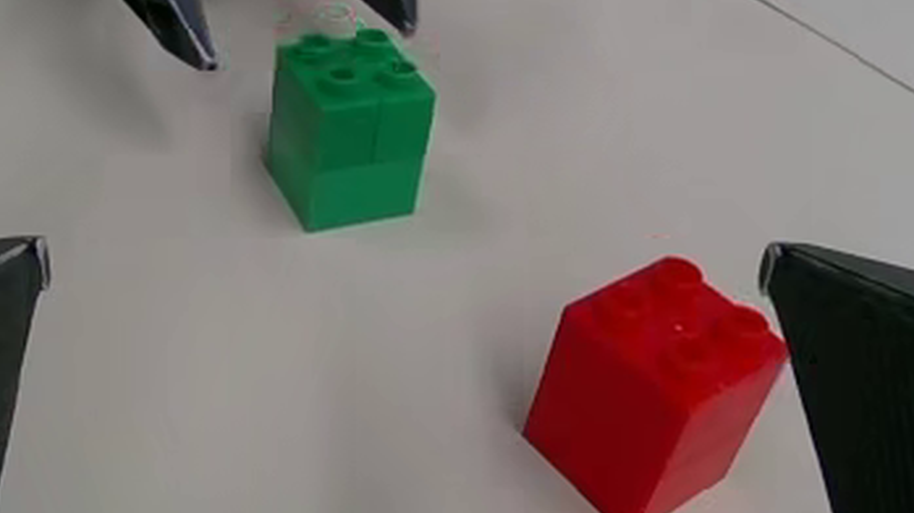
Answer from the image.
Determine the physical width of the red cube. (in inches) 1.8
